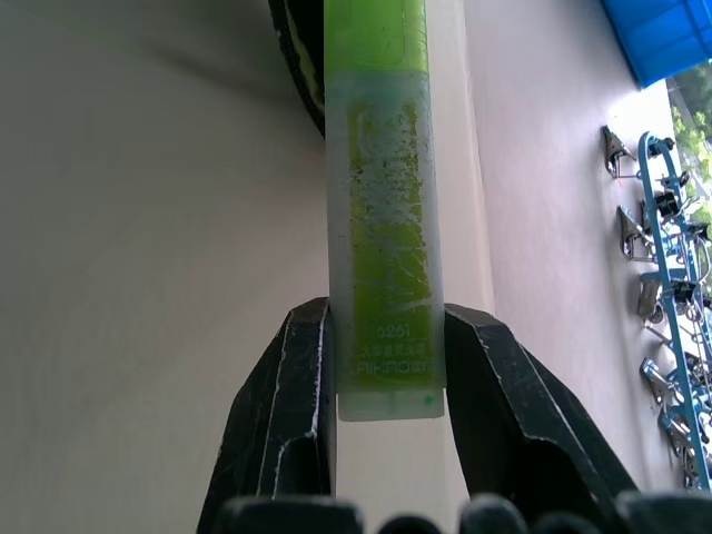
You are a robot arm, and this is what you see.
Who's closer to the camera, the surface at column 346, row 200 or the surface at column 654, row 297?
The surface at column 346, row 200.
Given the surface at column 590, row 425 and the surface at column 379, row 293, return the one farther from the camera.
The surface at column 379, row 293.
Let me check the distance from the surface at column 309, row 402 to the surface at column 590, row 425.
40mm.
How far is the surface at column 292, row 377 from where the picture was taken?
67mm.
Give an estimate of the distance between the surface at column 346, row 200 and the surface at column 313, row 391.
42mm.
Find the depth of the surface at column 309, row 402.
62mm.
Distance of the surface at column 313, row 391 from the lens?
64mm.
